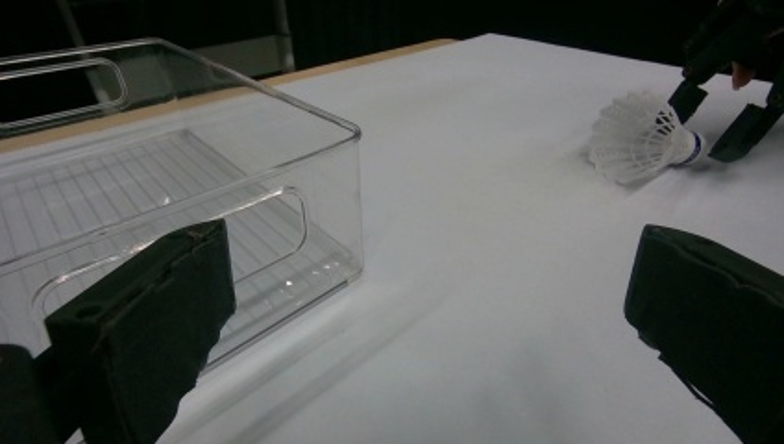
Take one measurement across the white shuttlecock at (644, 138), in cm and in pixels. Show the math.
Physical size ≈ 6.2 cm
Edge pixels: (629, 93), (656, 174)
Size in the image = √((656 − 629)² + (174 − 93)²) = 85 px
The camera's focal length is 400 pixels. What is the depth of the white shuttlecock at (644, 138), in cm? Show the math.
Depth = focal length × physical size ÷ size in the image = 400 × 6.2 ÷ 85 = 29.2 cm
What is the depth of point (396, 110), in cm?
39.6
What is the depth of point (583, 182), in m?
0.286
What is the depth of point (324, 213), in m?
0.171
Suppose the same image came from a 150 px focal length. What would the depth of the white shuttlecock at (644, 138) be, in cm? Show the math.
Depth = focal length × physical size ÷ size in the image = 150 × 6.2 ÷ 85 = 10.9 cm
